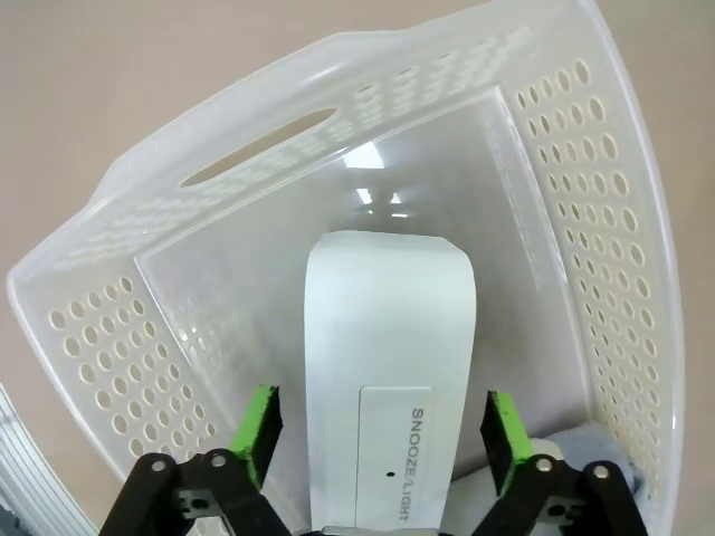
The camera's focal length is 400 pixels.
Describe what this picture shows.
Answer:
A black gripper with green on its fingers reaches into a white plastic basket with round holes in its sides, where there is a white device labelled "SNOOZE/LIGHT" and some greyish items partly hidden near the bottom right.
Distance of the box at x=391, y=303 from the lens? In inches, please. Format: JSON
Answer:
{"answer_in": 3.7}
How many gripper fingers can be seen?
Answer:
Two
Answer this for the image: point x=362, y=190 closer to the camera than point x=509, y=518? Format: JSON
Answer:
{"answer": false}
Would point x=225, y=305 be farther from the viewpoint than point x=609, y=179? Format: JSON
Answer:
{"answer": true}
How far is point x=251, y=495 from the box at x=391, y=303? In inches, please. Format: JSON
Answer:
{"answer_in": 2.3}
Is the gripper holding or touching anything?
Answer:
The gripper's open jaws are on either side of a white device marked "SNOOZE/LIGHT", but they don't appear to be gripping it.
